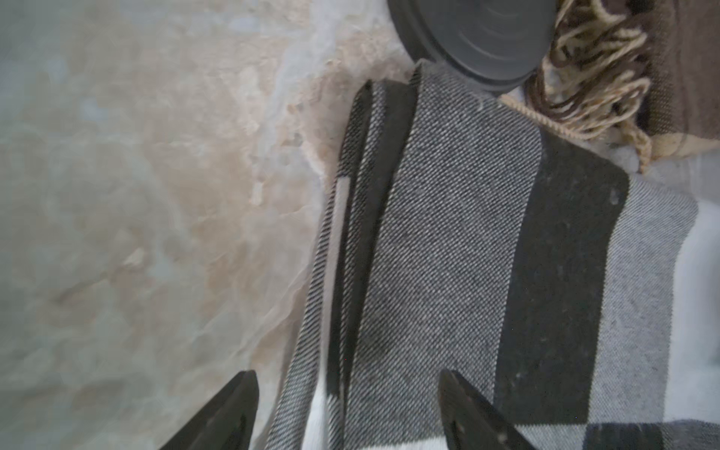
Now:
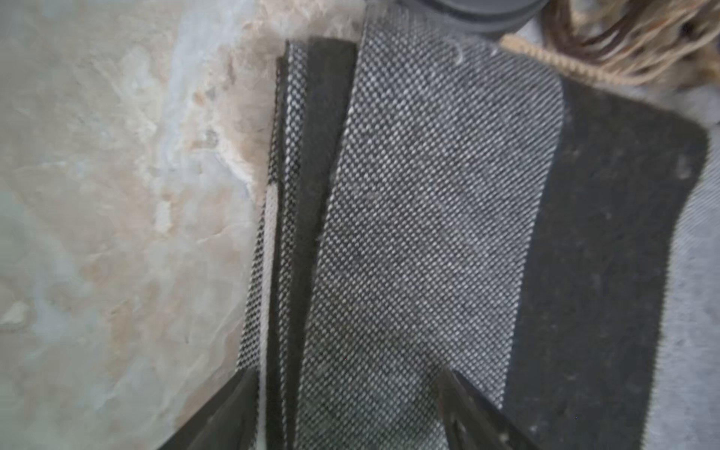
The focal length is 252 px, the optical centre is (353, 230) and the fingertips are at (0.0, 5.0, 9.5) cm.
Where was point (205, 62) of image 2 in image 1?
[298, 84]
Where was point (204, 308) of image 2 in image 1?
[280, 268]
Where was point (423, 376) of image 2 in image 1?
[445, 330]
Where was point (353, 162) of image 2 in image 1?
[409, 167]
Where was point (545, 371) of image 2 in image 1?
[526, 333]
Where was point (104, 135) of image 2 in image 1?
[221, 127]
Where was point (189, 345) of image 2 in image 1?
[266, 296]
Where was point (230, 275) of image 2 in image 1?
[302, 244]
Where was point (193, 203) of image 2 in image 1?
[280, 186]
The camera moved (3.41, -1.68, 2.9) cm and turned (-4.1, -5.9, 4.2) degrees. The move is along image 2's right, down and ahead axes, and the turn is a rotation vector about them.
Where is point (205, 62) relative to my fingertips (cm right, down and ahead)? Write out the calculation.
In image 1: (298, 84)
Lens distortion: small
Corrected for the turn = (298, 84) rotated by (4.1, 5.9, -4.2) degrees = (311, 66)
Parallax in x = 311 - 205 = 106 px
Pixels from centre = 311 - 353 = -42 px
Depth = (focal length × move right - pixels from centre × move ahead) / parallax = (252 × 3.41 - (-42) × 2.9) / 106 = (859.32 - (-121.8)) / 106 = 981.12 / 106 = 9.3 cm
Right of the camera ≈ -5.5 cm
Down from the camera ≈ -5.8 cm
Offset = (right, down, depth) - fingertips = (-5.5, -5.8, 9.3) - (0.0, 5.0, 9.5) = (-5.5, -10.8, -0.2) cm
Between the fingers? no
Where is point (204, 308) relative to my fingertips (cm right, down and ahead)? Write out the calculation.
In image 1: (280, 268)
Lens distortion: small
Corrected for the turn = (280, 268) rotated by (4.1, 5.9, -4.2) degrees = (310, 253)
Parallax in x = 310 - 204 = 106 px
Pixels from centre = 310 - 353 = -43 px
Depth = (focal length × move right - pixels from centre × move ahead) / parallax = (252 × 3.41 - (-43) × 2.9) / 106 = (859.32 - (-124.7)) / 106 = 984.02 / 106 = 9.3 cm
Right of the camera ≈ -5.5 cm
Down from the camera ≈ 2.7 cm
Offset = (right, down, depth) - fingertips = (-5.5, 2.7, 9.3) - (0.0, 5.0, 9.5) = (-5.5, -2.3, -0.2) cm
Between the fingers? no
